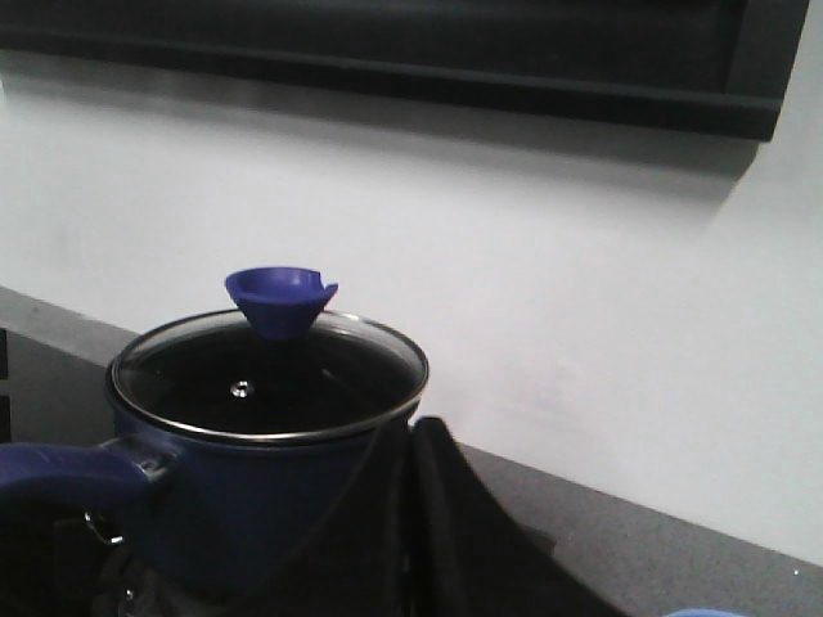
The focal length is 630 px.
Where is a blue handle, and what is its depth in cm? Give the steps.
Location: (107, 476)
Edge pixels: (83, 447), (86, 508)
Apparent size = √((86 − 83)² + (508 − 447)²) = 61 px
Real size ≈ 2.4 cm
Distance = focal length × real size / apparent size = 630 × 2.4 / 61 = 24.8 cm
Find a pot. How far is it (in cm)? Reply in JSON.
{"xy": [250, 410], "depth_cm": 30.3}
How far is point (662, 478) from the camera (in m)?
0.547
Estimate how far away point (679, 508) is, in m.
0.546
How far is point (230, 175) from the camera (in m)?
0.674
